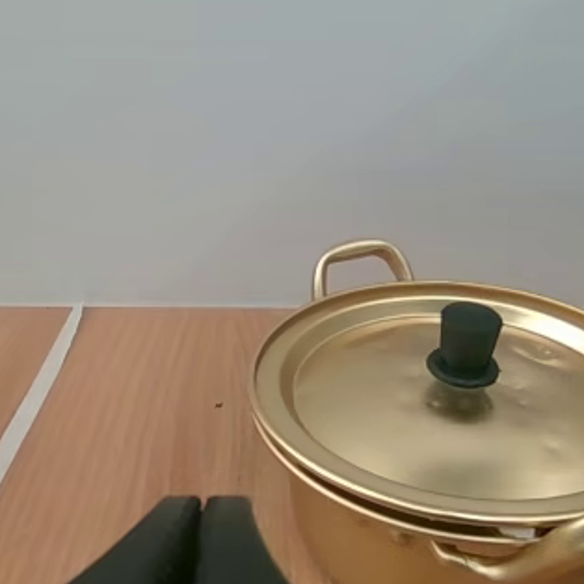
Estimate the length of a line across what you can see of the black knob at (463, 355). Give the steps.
True size ≈ 3.3 cm
Edge pixels: (462, 388), (465, 302)
Size in the image = √((465 − 462)² + (388 − 302)²) = 86 px
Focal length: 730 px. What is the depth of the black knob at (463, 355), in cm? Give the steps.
Depth = focal length × true size ÷ size in the image = 730 × 3.3 ÷ 86 = 28.0 cm
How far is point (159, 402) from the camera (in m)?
0.404
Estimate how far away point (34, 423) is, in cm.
38.9
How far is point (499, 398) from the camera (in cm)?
27.2
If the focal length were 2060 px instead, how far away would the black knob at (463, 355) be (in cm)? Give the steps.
Depth = focal length × true size ÷ size in the image = 2060 × 3.3 ÷ 86 = 79.0 cm
